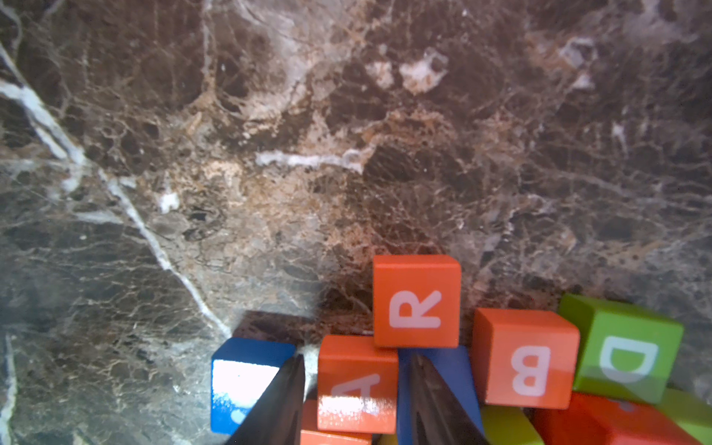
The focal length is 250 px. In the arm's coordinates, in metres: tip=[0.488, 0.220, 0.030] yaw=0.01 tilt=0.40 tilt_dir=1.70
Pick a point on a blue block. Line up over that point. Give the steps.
Blue block: pixel (248, 362)
Spot straight below the gripper: (353, 371)
Gap right in the image ≈ -0.040 m
Gap up in the image ≈ 0.003 m
Image right, in the arm's axes = (cos(yaw), sin(yaw)) = (cos(0.01), sin(0.01)) = (1.000, 0.010)
Image up, in the arm's axes = (-sin(yaw), cos(yaw)) = (-0.010, 1.000)
Move = gap right × image right + gap up × image up = -0.040 × (1.000, 0.010) + 0.003 × (-0.010, 1.000) = (-0.040, 0.003) m
New position = tip + move = (0.488, 0.220) + (-0.040, 0.003) = (0.448, 0.223) m
Distance to move = √((-0.040)² + 0.003²) = 0.040 m
Lined up already (within 0.02 m)? 0.040 ≥ 0.02, so no
